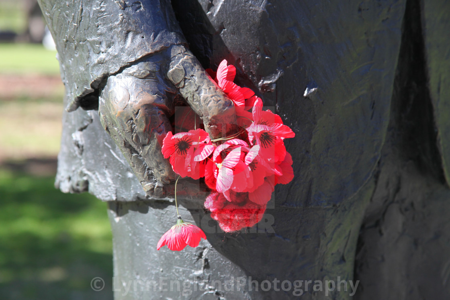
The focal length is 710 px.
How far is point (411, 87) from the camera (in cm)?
110.1
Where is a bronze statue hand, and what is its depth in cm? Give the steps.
Location: (154, 107)
Opposite edges: (131, 165), (191, 54)
Apparent size = sqrt((191 - 131)^2 + (165 - 54)^2) = 126 px
True size: about 16.1 cm
Depth = focal length * true size / apparent size = 710 * 16.1 / 126 = 90.7 cm
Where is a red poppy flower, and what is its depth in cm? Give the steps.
Location: (268, 133)
Opposite edges: (255, 101), (280, 161)
Apparent size = sqrt((280 - 255)^2 + (161 - 101)^2) = 65 px
True size: about 8.2 cm
Depth = focal length * true size / apparent size = 710 * 8.2 / 65 = 89.6 cm
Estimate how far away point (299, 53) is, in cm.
96.4
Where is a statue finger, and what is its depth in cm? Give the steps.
Location: (201, 93)
Opposite edges: (171, 48), (229, 132)
Apparent size = sqrt((229 - 171)^2 + (132 - 48)^2) = 102 px
True size: about 13.0 cm
Depth = focal length * true size / apparent size = 710 * 13.0 / 102 = 90.5 cm
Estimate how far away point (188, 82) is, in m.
0.901
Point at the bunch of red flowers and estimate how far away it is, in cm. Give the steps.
Location: (236, 157)
Opposite edges: (235, 68), (236, 229)
Apparent size = sqrt((236 - 235)^2 + (229 - 68)^2) = 161 px
True size: about 20.6 cm
Depth = focal length * true size / apparent size = 710 * 20.6 / 161 = 90.8 cm
